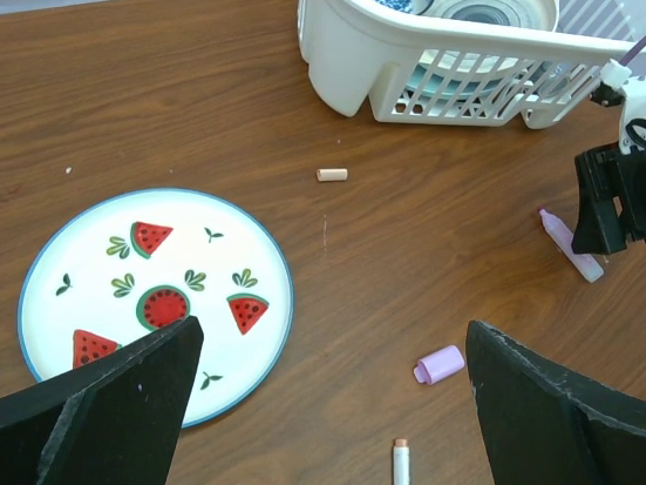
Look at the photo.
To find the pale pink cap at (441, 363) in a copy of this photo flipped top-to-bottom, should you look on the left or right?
Right.
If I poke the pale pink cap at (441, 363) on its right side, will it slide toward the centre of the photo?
Yes.
